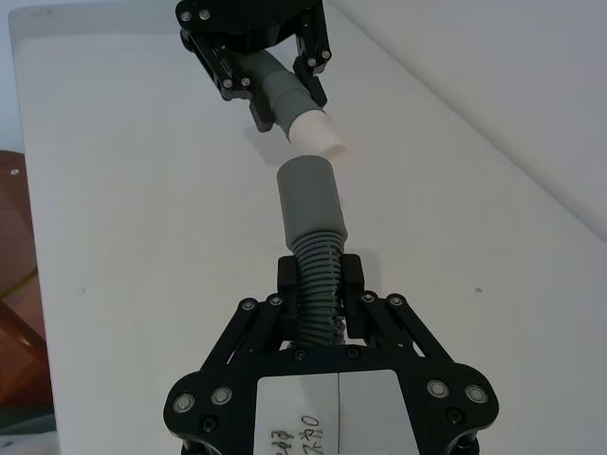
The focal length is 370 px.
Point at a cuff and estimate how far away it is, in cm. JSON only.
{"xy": [308, 205], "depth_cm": 17.3}
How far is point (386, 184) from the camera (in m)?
0.364
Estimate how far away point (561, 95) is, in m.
0.344
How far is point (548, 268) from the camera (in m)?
0.313
